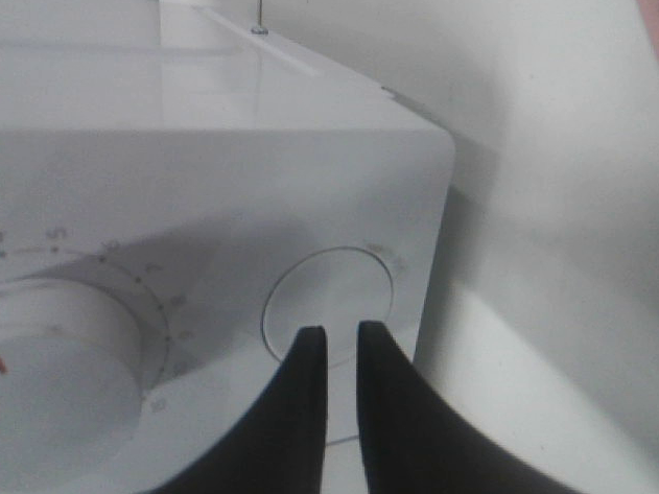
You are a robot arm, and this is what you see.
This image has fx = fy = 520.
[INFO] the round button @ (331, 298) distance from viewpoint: 0.128 m
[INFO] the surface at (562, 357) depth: 0.123 m
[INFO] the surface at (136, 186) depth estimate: 0.098 m
